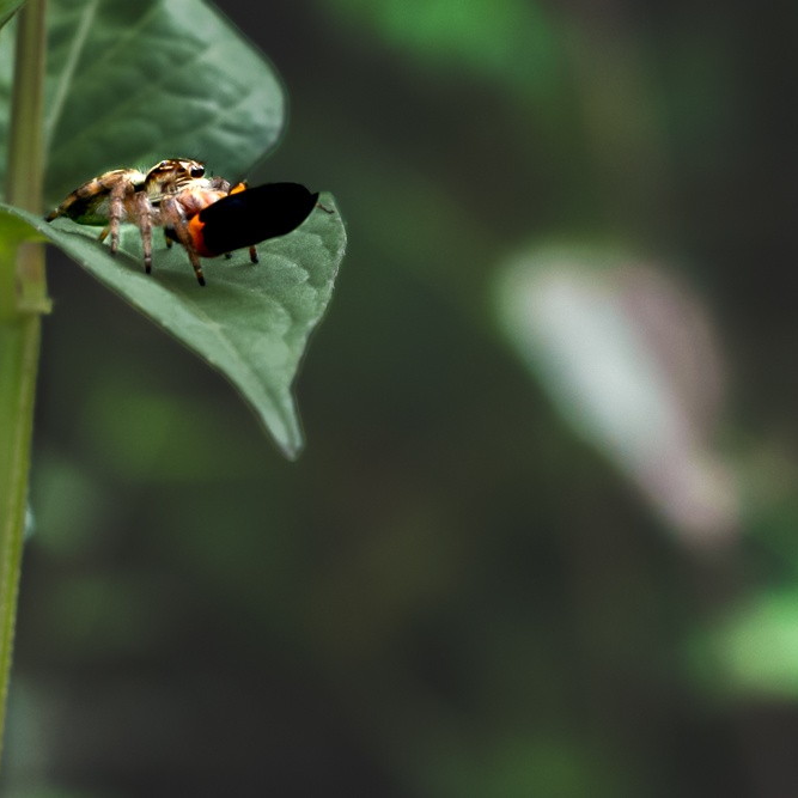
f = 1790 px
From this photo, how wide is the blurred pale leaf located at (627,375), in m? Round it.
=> Close to 0.02 metres.
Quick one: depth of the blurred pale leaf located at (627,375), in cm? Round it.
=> 21 centimetres or so.
